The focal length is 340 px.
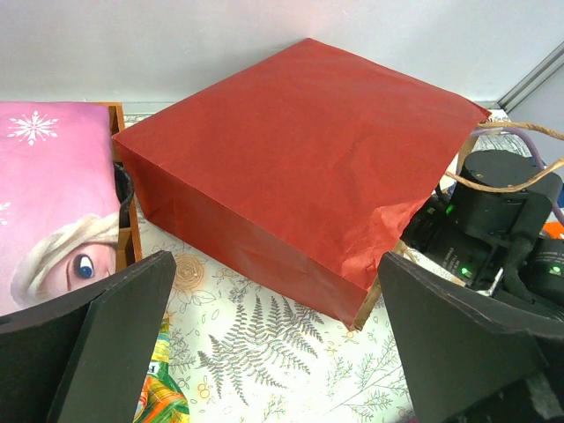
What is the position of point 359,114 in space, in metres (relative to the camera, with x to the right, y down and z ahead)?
(0.076, -0.104, 0.346)

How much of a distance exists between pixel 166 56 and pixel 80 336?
0.435 metres

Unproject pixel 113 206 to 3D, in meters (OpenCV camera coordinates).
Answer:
(-0.156, -0.009, 0.311)

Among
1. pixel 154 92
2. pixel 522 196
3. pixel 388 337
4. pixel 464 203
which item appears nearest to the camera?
pixel 522 196

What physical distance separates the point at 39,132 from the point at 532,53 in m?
0.848

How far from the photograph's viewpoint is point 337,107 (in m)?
0.356

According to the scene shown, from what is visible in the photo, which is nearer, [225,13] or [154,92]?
[225,13]

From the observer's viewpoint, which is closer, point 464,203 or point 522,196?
point 522,196

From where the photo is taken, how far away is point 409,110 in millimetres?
354

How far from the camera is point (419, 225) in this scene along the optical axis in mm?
326

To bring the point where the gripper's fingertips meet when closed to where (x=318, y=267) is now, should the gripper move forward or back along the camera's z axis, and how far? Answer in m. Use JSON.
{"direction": "forward", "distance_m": 0.080}

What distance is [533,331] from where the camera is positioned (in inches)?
2.53

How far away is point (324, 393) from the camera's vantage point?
357 mm

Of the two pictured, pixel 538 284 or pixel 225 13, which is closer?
pixel 538 284

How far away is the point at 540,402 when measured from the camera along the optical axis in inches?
2.42

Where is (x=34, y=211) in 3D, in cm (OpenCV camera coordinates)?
(-20.3, -0.4, 27.6)

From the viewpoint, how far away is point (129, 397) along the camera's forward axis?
0.108 metres

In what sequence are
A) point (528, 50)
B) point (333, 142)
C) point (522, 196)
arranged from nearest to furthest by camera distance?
point (522, 196), point (333, 142), point (528, 50)

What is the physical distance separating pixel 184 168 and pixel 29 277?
0.143 m

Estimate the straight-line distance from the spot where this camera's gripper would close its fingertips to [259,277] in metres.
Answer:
0.168

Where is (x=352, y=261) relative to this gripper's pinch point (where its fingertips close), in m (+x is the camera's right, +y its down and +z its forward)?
(0.049, 0.011, 0.077)

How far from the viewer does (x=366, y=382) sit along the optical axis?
37.5cm

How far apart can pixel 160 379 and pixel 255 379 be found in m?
0.094

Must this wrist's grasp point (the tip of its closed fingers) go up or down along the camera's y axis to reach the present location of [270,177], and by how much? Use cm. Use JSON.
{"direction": "up", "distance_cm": 5.0}

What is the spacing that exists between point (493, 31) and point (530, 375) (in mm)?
708

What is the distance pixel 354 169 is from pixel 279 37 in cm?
28.0

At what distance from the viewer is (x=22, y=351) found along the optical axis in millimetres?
64
